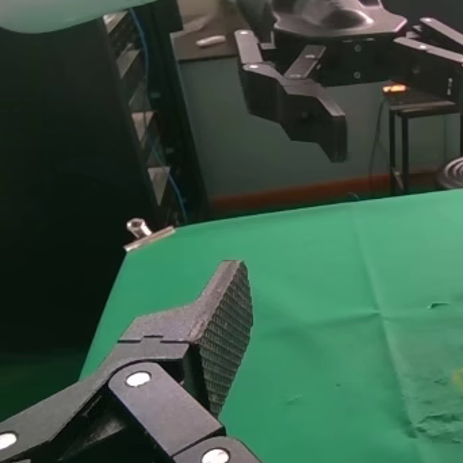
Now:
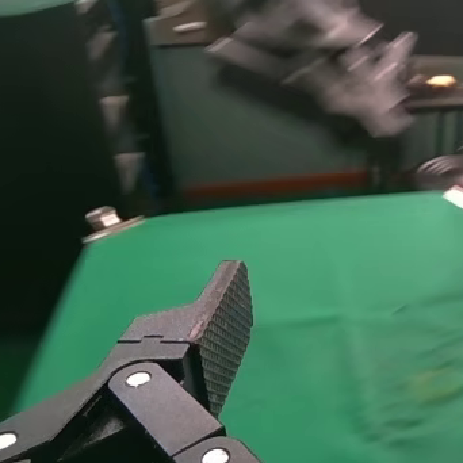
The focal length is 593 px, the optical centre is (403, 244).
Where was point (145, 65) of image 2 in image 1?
[170, 80]
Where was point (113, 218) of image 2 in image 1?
[145, 230]
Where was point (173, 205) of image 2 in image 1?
[202, 216]
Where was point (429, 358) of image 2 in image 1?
out of view
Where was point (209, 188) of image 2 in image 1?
[235, 199]
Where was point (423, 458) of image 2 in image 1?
out of view
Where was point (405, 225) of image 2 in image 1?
[434, 223]
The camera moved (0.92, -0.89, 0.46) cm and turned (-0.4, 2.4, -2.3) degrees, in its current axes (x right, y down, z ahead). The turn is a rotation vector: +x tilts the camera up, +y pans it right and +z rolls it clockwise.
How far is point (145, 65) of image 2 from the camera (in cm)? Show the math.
Same point in image 1: (170, 80)
Lens distortion: small
With the camera's turn undone = (170, 80) rotated by (0.4, -2.4, 2.3) degrees = (147, 63)
Disparity in x = 147 - 145 = 2 px, too small to triangulate
Estimated depth ≈ 219.6 cm
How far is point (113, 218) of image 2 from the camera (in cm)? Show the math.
Same point in image 1: (145, 230)
Lens distortion: small
With the camera's turn undone = (145, 230) rotated by (0.4, -2.4, 2.3) degrees = (116, 214)
Disparity in y = 214 - 218 = -4 px, too small to triangulate
Estimated depth ≈ 91.6 cm
